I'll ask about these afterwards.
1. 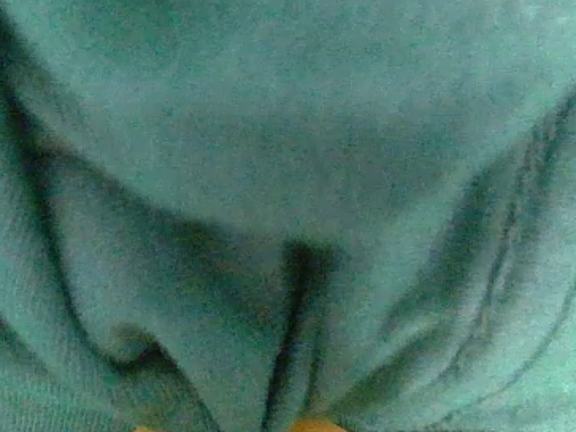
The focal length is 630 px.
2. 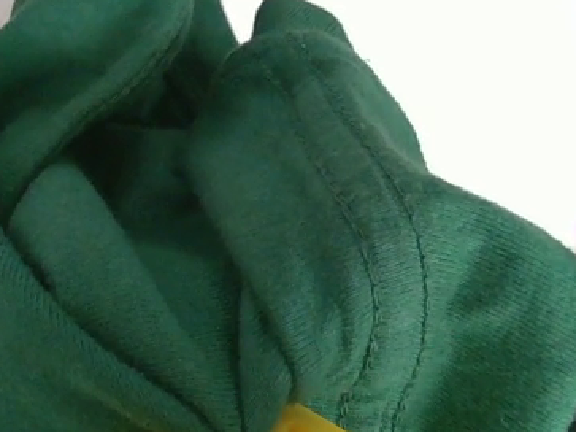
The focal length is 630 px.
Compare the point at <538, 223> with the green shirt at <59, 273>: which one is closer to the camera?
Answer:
the green shirt at <59, 273>
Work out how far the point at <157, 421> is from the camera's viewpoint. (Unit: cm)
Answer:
7.2 cm
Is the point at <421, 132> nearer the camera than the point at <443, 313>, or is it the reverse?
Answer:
the point at <443, 313>
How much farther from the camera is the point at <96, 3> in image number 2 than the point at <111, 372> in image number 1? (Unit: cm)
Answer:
2.3 cm
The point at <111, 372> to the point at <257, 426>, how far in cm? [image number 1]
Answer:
1.9 cm
